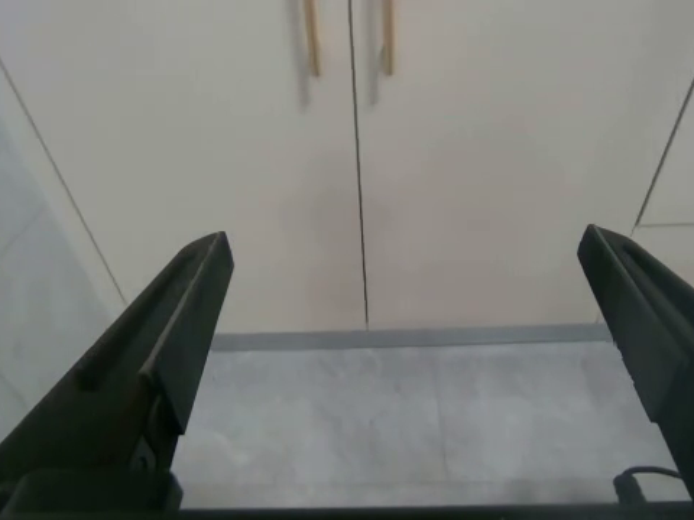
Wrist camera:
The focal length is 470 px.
Q1. How much more distant than point (499, 168) is point (279, 377)?
[A] 26.1 centimeters
[B] 39.7 centimeters
A1. A

Q2. Point (32, 257) to point (216, 153), how far?
[A] 40.7 centimeters
[B] 28.0 centimeters
[C] 19.3 centimeters
A2. B

Q3. Tell me how far into the scene point (282, 396) sits, measured from the camera.
[A] 143.4 centimeters
[B] 83.9 centimeters
[C] 245.2 centimeters
A3. B

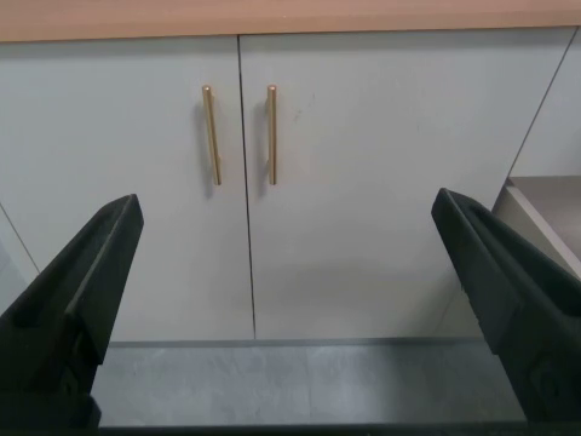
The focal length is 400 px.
Q4. Point (453, 161) to point (495, 76), how far?
[A] 12.6 centimeters
[B] 22.4 centimeters
[C] 70.5 centimeters
[D] 39.7 centimeters
A4. A

Q5. Tell me how far into the scene point (453, 161) sits, measured from the camera.
[A] 109.1 centimeters
[B] 59.5 centimeters
A5. B

